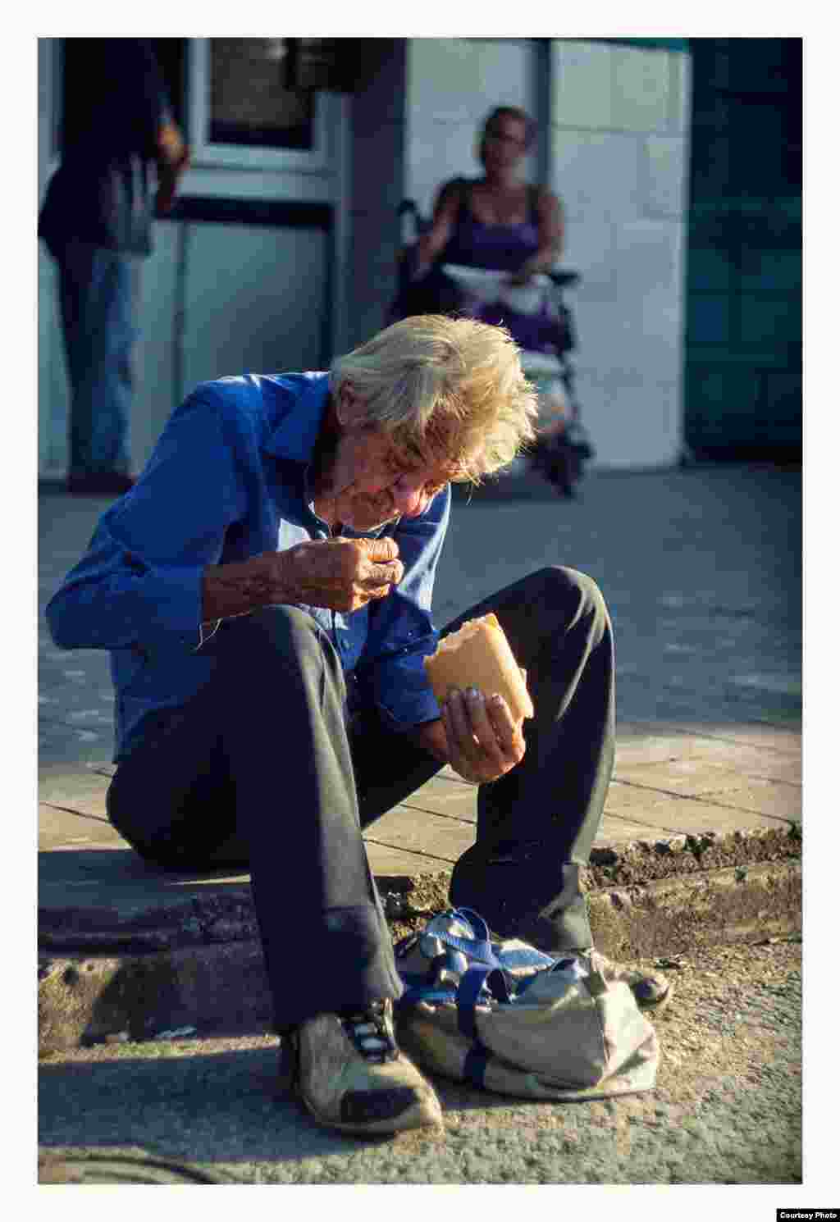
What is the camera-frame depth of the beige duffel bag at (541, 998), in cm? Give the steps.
Opposite edges: (399, 972), (659, 1061)
Physical size across the view: about 38.7 cm
Size in the image = sqrt((659 - 399)^2 + (1061 - 972)^2) = 275 px
Focal length: about 1950 px
Depth = focal length * physical size / size in the image = 1950 * 38.7 / 275 = 274.4 cm
